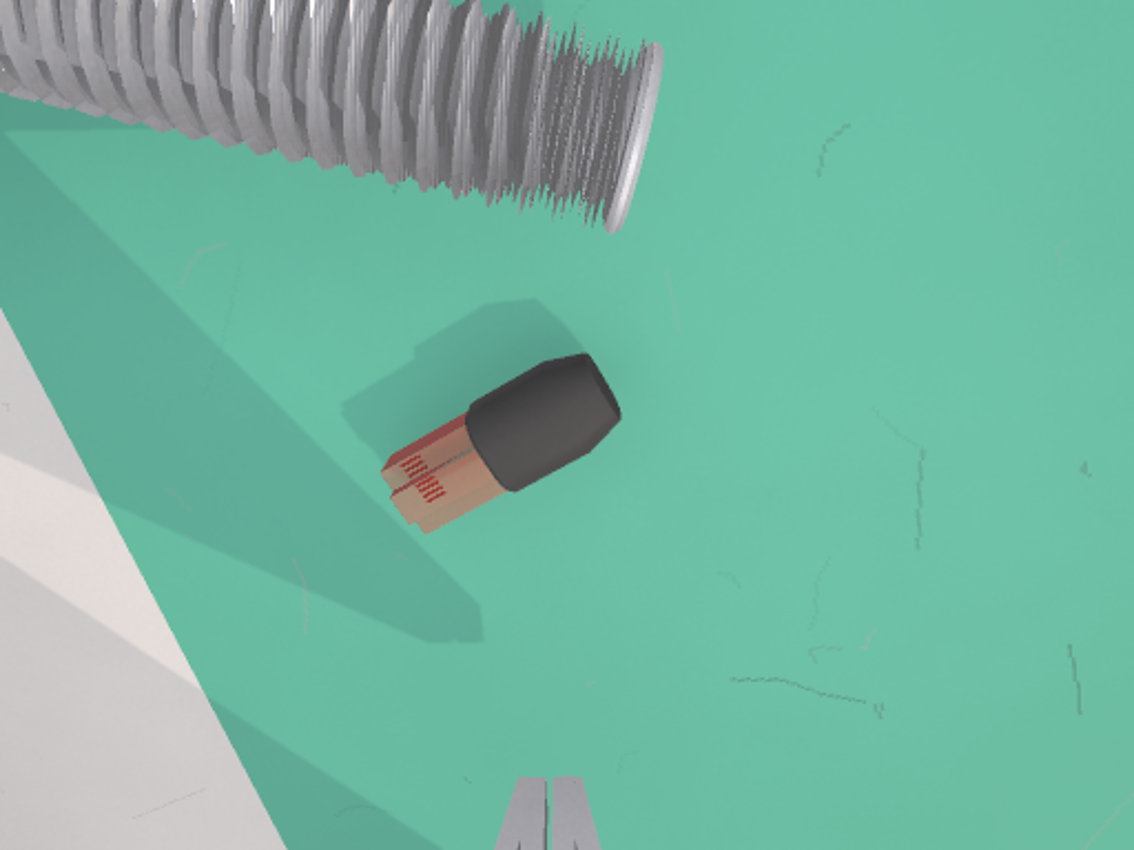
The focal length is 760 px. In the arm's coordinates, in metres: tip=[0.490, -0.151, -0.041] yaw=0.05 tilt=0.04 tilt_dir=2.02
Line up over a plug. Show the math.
Plug: pixel (503, 441)
Where the gripper would land: (555, 692)
Error right in the picture ≈ -0.005 m
Error up in the picture ≈ 0.053 m
Picture right, in the arm's axes = (cos(yaw), sin(yaw)) = (cos(0.05), sin(0.05)) = (0.999, 0.050)
Picture up, in the arm's axes = (-sin(yaw), cos(yaw)) = (-0.050, 0.999)
Move = error right × picture right + error up × picture up = -0.005 × (0.999, 0.050) + 0.053 × (-0.050, 0.999) = (-0.008, 0.053) m
Goal = tip + move = (0.490, -0.151) + (-0.008, 0.053) = (0.482, -0.098) m
Length of the move = √((-0.008)² + 0.053²) = 0.054 m
Lined up already (within 0.02 m)? 0.054 ≥ 0.02, so no
